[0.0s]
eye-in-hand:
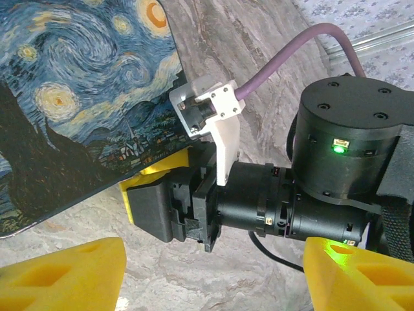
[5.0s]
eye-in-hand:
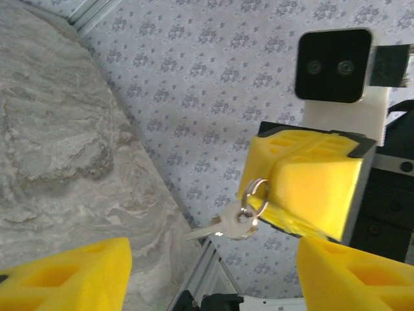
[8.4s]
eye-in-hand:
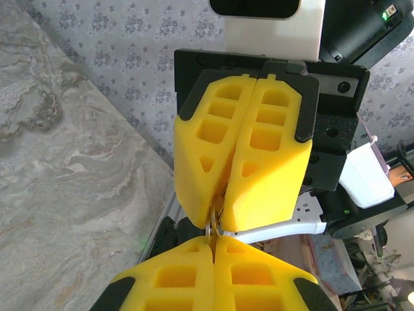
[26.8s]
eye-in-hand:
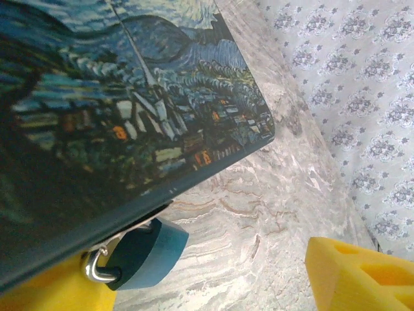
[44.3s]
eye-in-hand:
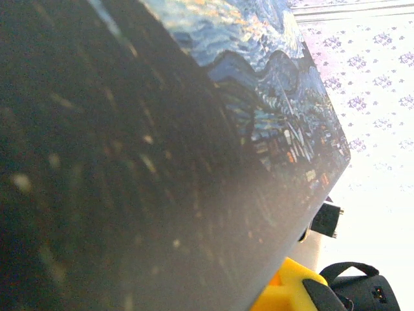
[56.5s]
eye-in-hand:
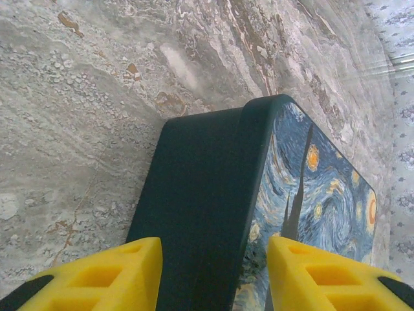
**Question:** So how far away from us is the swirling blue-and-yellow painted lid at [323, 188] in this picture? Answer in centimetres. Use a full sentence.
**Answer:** Looking through the camera, the swirling blue-and-yellow painted lid at [323, 188] is about 12.7 centimeters away.

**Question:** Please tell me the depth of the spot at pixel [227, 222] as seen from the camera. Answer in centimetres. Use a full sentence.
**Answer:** The z-distance from the camera to the spot at pixel [227, 222] is 8.9 centimeters.

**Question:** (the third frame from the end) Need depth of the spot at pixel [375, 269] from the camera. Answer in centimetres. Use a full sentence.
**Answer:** In camera coordinates, the spot at pixel [375, 269] has a depth of 6.9 centimeters.

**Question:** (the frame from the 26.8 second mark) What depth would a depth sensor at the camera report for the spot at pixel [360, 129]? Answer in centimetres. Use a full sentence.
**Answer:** The scene depth at the spot at pixel [360, 129] is 60.8 centimeters.

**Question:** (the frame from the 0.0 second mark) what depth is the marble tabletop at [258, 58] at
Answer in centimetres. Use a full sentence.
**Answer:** The estimated depth of the marble tabletop at [258, 58] from the camera is 47.8 centimeters.

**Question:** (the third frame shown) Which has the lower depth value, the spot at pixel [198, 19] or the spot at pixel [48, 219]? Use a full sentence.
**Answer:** Out of the spot at pixel [198, 19] and the spot at pixel [48, 219], closest to the camera is the spot at pixel [48, 219].

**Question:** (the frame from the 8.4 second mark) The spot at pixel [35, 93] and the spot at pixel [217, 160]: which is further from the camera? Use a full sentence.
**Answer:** Of the spot at pixel [35, 93] and the spot at pixel [217, 160], the one with the larger depth is the spot at pixel [35, 93].

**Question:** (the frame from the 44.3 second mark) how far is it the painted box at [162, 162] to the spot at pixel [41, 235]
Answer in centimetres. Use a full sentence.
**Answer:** The Euclidean distance from the painted box at [162, 162] to the spot at pixel [41, 235] measures 2.2 centimeters.

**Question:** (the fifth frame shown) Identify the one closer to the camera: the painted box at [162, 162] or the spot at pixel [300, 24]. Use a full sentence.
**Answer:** Between the spot at pixel [300, 24] and the painted box at [162, 162], the nearer to the camera turns out to be the painted box at [162, 162].

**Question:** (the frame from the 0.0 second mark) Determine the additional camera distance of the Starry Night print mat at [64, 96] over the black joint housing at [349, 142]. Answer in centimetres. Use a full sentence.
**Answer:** Behind the black joint housing at [349, 142], at a greater camera distance, sits the Starry Night print mat at [64, 96], by 2.7 centimeters.

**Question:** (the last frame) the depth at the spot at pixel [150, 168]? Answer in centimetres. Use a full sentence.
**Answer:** Measured from the camera, the spot at pixel [150, 168] is 14.1 centimeters away.

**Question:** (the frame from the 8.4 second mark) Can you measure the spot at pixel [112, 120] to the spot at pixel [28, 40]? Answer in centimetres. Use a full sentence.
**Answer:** The vector from the spot at pixel [112, 120] to the spot at pixel [28, 40] has a length of 23.4 centimeters.

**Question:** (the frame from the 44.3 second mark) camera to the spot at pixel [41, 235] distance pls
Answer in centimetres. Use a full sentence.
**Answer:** From the lens, the spot at pixel [41, 235] is about 3.3 centimeters away.

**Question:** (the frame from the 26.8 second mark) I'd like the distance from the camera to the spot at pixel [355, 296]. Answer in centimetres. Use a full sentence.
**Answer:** From the lens, the spot at pixel [355, 296] is about 6.2 centimeters away.

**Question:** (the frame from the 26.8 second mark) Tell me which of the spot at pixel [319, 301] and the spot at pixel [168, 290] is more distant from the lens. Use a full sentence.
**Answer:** Between the spot at pixel [319, 301] and the spot at pixel [168, 290], the greater distance from the camera belongs to the spot at pixel [168, 290].

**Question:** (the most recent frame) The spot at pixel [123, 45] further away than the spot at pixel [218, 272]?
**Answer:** Yep

